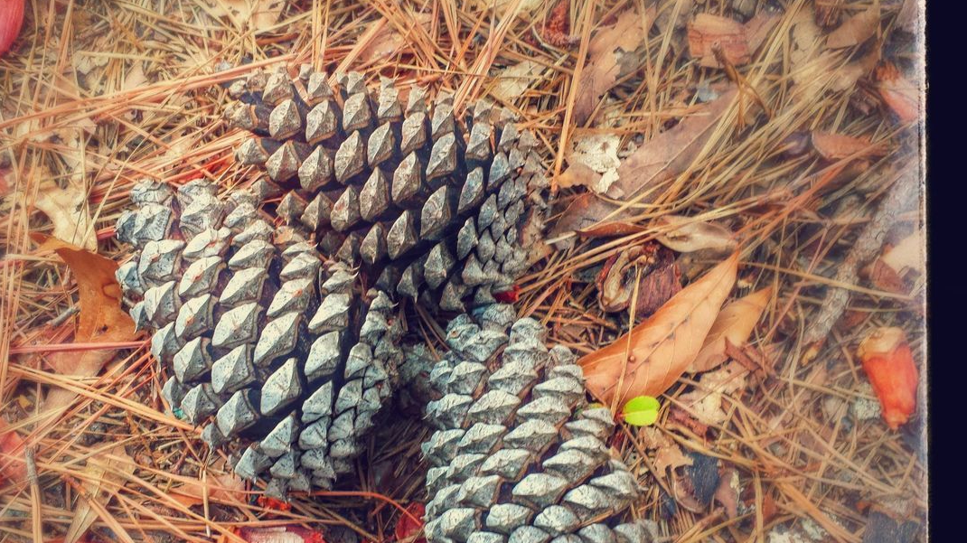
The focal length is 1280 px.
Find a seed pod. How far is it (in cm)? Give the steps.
Location: (891, 372)
Edge pixels: (880, 329), (901, 425)
Size in the image = sqrt((901 - 880)**2 + (425 - 329)**2) = 98 px
Physical size ~ 3.1 cm
Distance from the camera = focal length * physical size / size in the image = 1280 * 3.1 / 98 = 40.5 cm
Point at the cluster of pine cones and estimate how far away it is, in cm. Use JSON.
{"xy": [342, 331], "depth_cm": 37.9}
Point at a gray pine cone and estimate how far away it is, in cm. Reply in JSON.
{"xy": [525, 482], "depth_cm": 37.7}
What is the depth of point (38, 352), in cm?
41.1
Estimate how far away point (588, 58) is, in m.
0.405
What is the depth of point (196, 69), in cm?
41.0
